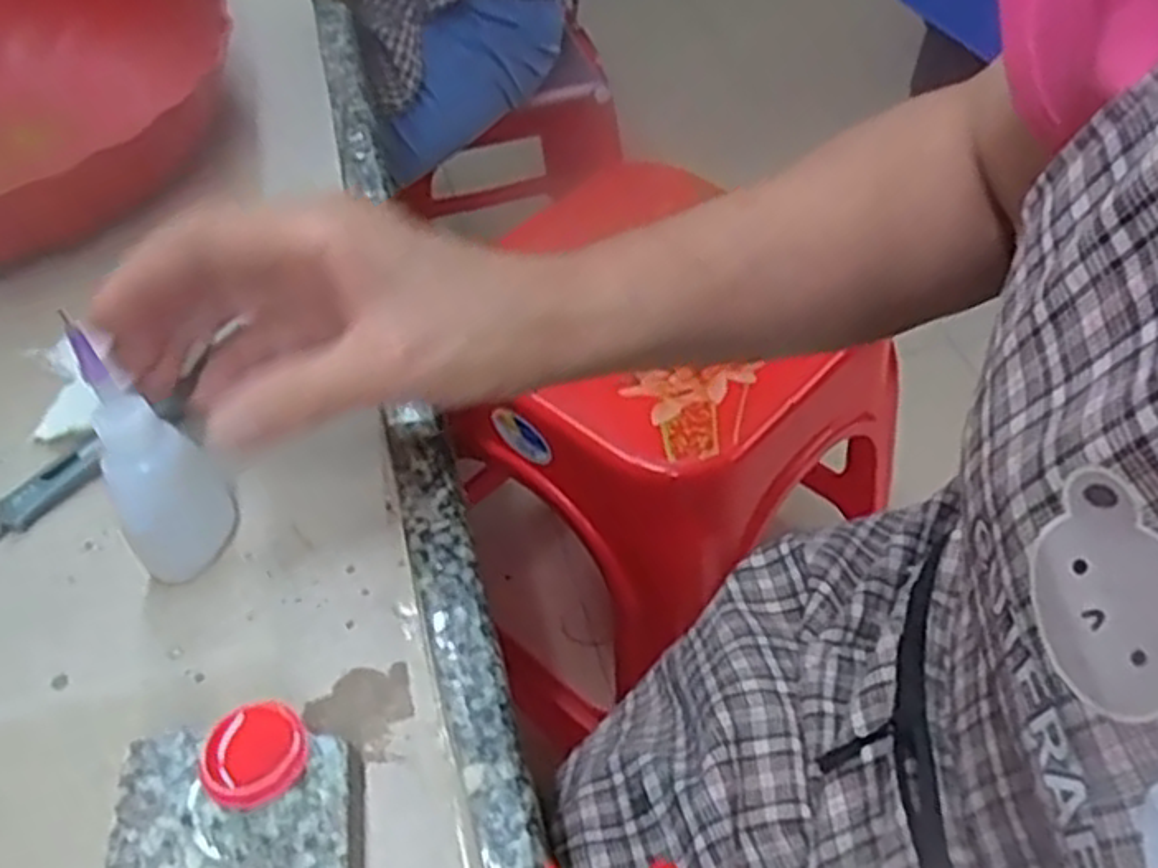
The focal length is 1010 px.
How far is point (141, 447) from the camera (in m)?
0.291
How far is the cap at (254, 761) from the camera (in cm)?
26.5
